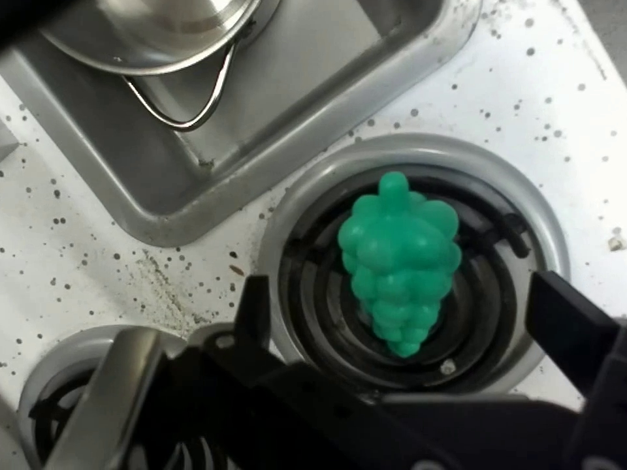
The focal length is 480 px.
Operator: The point at x=428, y=448 further away than the point at x=150, y=89? Yes or no?
Robot: No
Operator: depth from camera for the point at x=25, y=92
(Unit: cm) Tell me briefly.
Robot: Roughly 21.8 centimeters from the viewpoint.
Operator: Tell me the distance from the viewpoint to the point at x=584, y=377. (Unit: cm) Tell me briefly.
Robot: Somewhere near 13.0 centimeters.
Operator: How do the point at x=18, y=100 and the point at x=344, y=85 compare, which is closer to the camera? Answer in a sentence.
Robot: The closer one is the point at x=344, y=85.
